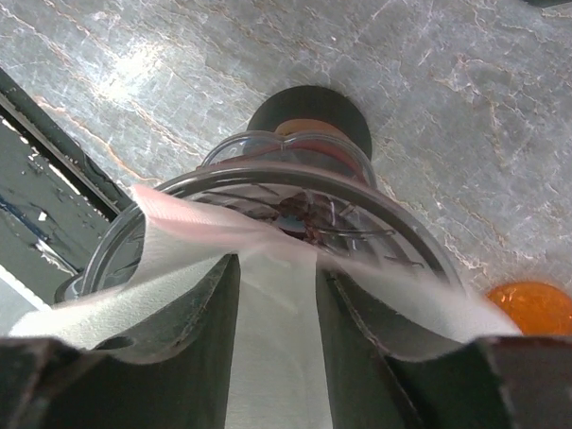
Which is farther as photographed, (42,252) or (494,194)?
(42,252)

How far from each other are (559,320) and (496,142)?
0.146 m

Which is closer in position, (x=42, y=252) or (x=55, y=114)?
(x=55, y=114)

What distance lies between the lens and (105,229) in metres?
0.340

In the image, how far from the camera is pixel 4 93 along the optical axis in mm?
306

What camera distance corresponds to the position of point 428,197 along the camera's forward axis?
12.01 inches

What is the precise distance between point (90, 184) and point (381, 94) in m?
0.237

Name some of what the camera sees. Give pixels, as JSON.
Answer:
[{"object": "white filter", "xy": [176, 248]}, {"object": "clear dripper", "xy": [397, 228]}]

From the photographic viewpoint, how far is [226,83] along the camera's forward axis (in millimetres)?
285

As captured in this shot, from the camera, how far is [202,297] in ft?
0.329

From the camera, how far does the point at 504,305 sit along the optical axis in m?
0.322

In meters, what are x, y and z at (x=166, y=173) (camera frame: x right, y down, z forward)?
(-0.093, -0.032, 0.316)

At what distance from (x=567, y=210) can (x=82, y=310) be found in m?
0.325

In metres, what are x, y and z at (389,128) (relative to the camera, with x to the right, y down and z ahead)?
(0.073, -0.060, 0.288)

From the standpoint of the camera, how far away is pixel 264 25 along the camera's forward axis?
0.880ft

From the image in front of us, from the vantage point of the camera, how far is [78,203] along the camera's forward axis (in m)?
0.334

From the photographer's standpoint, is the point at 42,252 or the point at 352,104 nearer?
the point at 352,104

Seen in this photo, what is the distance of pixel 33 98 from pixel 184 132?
11.8 cm
